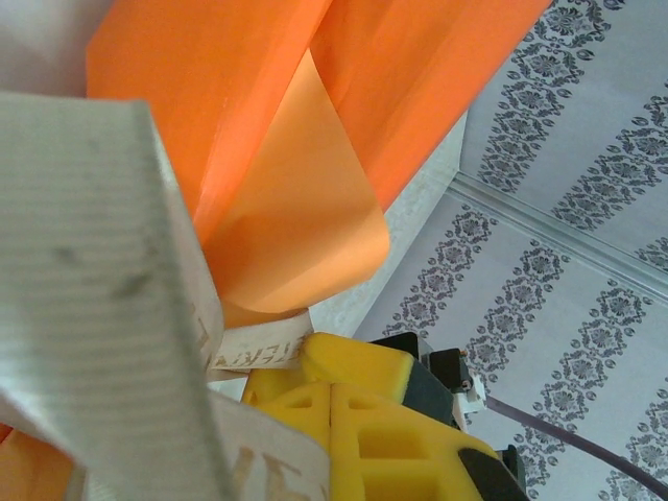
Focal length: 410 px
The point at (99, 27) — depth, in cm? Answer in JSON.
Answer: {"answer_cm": 9.8}
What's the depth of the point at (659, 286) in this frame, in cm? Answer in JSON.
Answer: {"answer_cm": 64.1}
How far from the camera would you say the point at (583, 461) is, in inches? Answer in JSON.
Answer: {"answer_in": 24.8}
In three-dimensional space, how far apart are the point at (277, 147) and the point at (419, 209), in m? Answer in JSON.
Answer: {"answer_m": 0.512}
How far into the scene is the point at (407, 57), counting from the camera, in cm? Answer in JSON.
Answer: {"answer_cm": 13.1}
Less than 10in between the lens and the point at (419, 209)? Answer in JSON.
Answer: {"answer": false}
